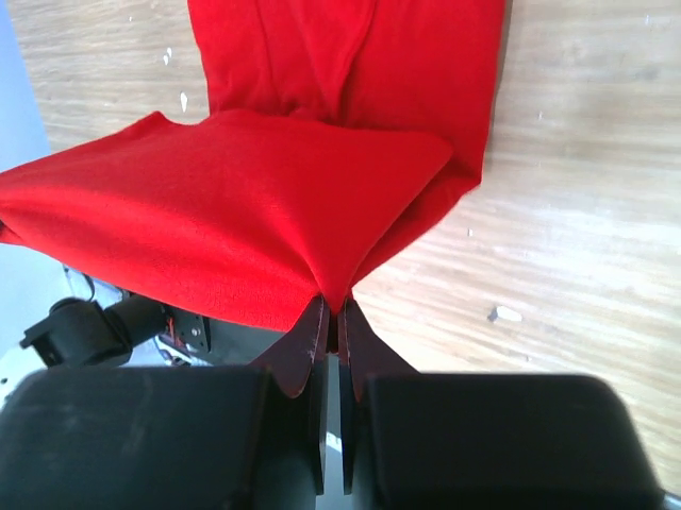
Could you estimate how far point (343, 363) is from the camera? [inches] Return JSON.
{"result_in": 3.5}
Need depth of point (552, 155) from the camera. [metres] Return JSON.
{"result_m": 0.232}
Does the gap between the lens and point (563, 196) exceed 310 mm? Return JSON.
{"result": false}
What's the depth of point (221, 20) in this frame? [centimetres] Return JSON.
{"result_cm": 32.1}
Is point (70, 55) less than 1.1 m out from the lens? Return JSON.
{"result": true}
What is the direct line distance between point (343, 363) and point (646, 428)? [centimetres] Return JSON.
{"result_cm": 26.7}
